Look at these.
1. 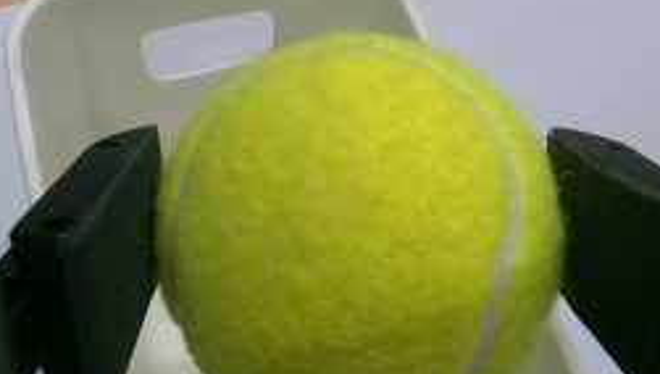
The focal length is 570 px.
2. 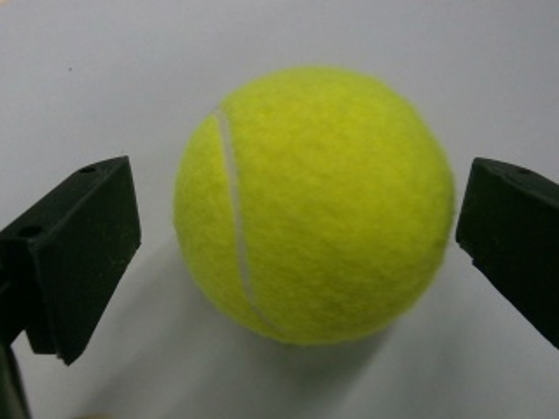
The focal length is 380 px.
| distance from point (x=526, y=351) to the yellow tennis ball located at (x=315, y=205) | 10.1 cm |
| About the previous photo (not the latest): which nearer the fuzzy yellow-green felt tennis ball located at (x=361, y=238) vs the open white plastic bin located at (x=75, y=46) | The fuzzy yellow-green felt tennis ball |
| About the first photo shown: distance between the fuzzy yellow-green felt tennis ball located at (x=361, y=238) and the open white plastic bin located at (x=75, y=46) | 12.7 cm |
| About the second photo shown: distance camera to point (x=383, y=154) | 7.0 cm |
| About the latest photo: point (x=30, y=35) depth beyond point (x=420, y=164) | 8.3 cm |
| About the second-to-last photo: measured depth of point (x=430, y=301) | 6.4 cm |
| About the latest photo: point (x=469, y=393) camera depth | 11.3 cm |
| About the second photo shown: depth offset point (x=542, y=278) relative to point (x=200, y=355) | -3.7 cm |
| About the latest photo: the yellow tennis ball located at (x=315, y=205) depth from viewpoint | 6.7 cm |
